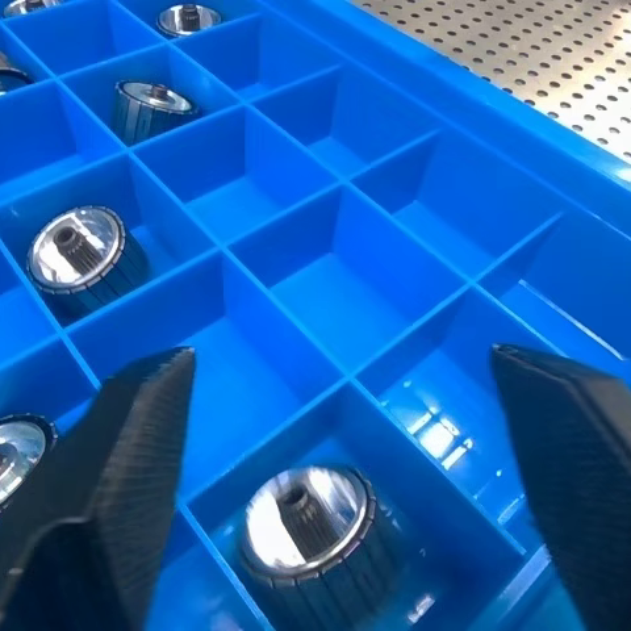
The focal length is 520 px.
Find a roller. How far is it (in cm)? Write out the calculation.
Location: (306, 522)
Endpoints: (238, 548), (400, 548)
Apparent span = 400 - 238 = 162 px
Physical span: about 4.0 cm
Distance from the camera = focal length * physical span / apparent span = 520 * 4.0 / 162 = 12.8 cm
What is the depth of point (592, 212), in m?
0.16
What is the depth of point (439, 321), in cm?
15.4
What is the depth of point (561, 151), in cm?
16.3
